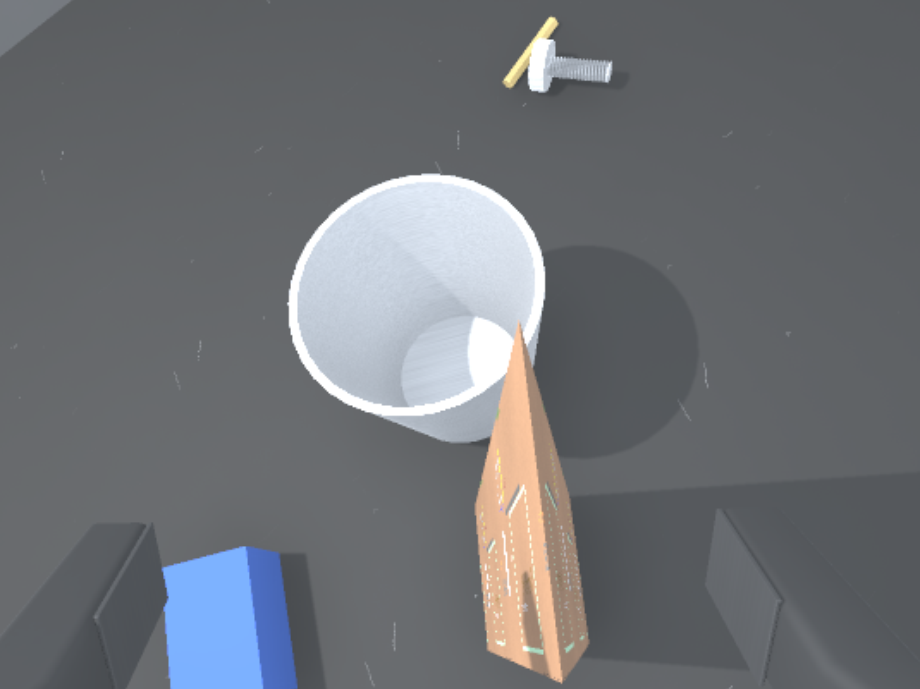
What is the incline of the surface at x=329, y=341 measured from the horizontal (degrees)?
82 deg.

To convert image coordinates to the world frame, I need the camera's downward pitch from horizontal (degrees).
67 deg.

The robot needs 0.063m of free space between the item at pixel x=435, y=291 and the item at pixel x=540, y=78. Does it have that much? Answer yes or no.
Yes.

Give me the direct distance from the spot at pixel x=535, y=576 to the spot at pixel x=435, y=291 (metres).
0.203m.

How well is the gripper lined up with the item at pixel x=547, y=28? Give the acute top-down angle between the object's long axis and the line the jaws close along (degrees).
53 deg.

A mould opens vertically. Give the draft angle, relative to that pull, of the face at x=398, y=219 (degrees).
8 deg.

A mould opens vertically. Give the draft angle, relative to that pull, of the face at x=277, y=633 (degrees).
0 deg.

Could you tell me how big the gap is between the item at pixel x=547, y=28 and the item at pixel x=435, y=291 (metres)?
0.123m.

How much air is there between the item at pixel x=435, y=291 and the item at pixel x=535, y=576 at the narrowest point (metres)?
0.018m.

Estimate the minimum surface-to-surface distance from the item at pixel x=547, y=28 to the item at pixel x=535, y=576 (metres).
0.209m.

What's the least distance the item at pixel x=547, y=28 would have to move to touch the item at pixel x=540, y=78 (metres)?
0.006m.

